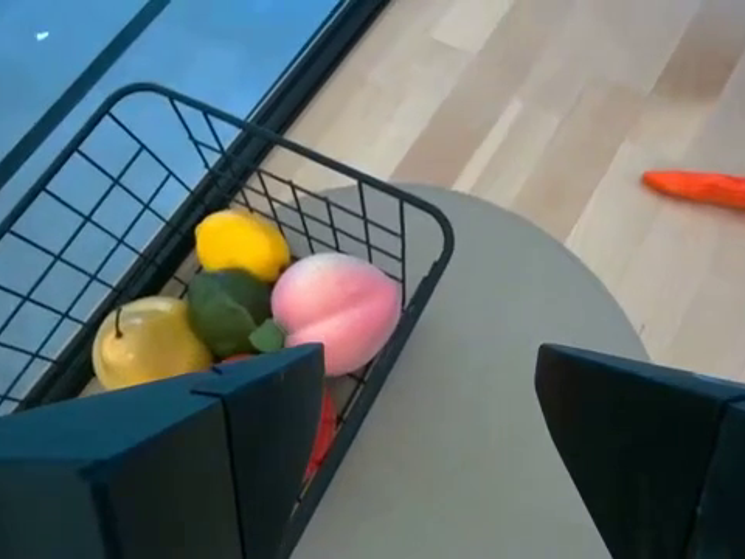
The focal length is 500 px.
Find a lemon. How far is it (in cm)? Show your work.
Position in the image: (239, 241)
Endpoints: (195, 235), (288, 252)
Apparent span = sqrt((288 - 195)^2 + (252 - 235)^2) = 95 px
Physical span: about 6.8 cm
Distance = focal length * physical span / apparent span = 500 * 6.8 / 95 = 35.8 cm
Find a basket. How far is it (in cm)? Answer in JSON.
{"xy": [89, 249], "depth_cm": 118.1}
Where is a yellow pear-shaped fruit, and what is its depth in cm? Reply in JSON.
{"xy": [151, 350], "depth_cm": 29.6}
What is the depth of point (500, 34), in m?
0.439
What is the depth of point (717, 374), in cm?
32.7
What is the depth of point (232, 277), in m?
0.323
